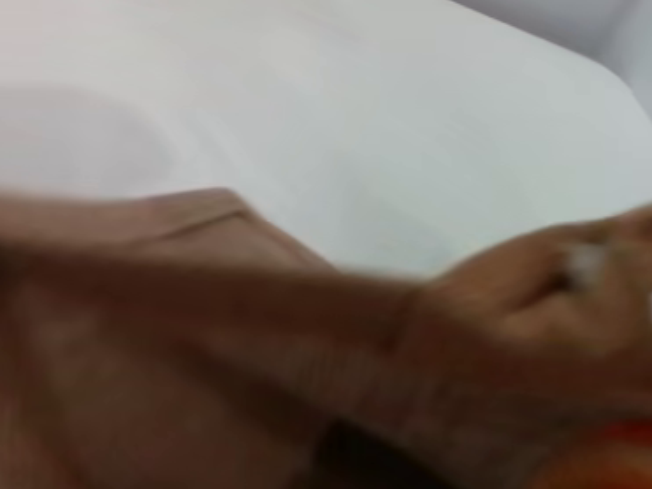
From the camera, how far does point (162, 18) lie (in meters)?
0.505

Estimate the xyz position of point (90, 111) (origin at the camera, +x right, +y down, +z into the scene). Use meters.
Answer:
(-0.089, -0.050, 0.418)

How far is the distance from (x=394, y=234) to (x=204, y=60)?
121 millimetres

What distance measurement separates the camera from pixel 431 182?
506 mm

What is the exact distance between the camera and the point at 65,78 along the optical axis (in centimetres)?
42.8

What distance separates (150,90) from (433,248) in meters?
0.135

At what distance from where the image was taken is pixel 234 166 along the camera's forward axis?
43.6cm

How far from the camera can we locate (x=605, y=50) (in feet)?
2.685

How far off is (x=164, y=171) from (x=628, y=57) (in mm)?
486

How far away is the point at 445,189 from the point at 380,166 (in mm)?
36

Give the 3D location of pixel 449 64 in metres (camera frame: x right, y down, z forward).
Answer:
(0.073, -0.106, 0.634)

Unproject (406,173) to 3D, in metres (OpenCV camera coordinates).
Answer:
(0.038, -0.033, 0.500)

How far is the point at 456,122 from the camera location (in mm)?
572

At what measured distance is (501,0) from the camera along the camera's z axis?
77.4 centimetres

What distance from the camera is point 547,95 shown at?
67.2 centimetres

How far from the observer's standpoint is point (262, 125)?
1.549 ft
